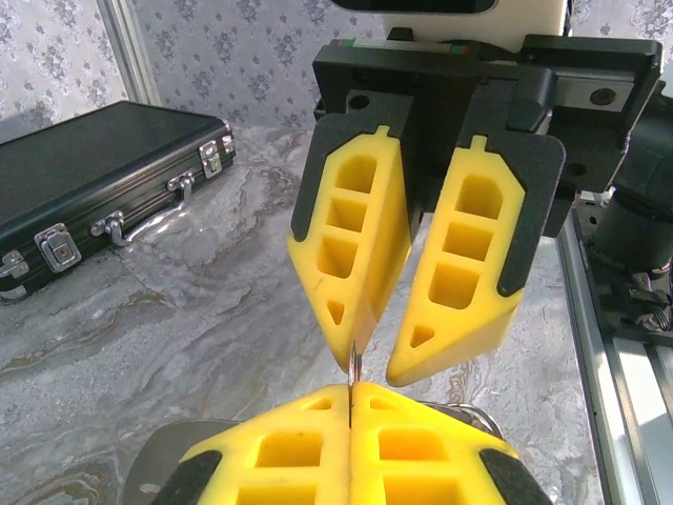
> As seen in the photo, which lies farther from the camera: the spot at column 477, row 260 or the spot at column 84, row 42?
the spot at column 84, row 42
> the depth at the spot at column 284, row 444?
~2.9 inches
> Which one is more in the foreground, the spot at column 53, row 377 or the spot at column 131, row 224?
the spot at column 53, row 377
> distance from the spot at column 84, row 42 to the spot at column 477, row 260?
~32.1 inches
> closer one? the spot at column 45, row 207 / the spot at column 61, row 104
the spot at column 45, row 207
